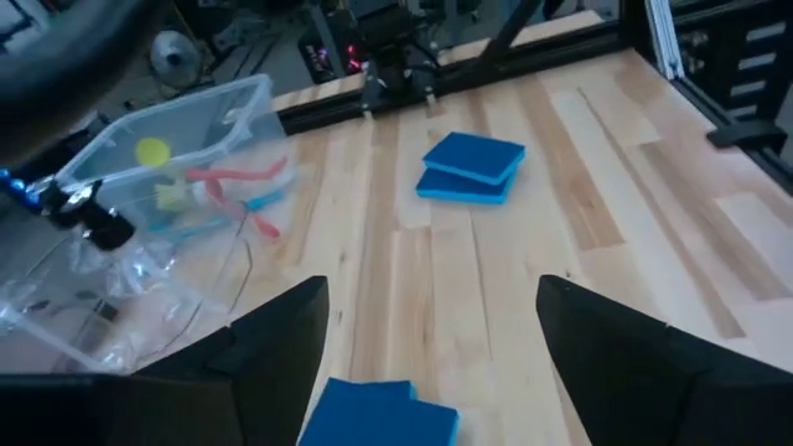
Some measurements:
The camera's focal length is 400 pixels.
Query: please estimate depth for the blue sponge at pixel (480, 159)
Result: 464mm.
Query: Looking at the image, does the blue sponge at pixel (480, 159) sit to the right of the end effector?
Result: Yes.
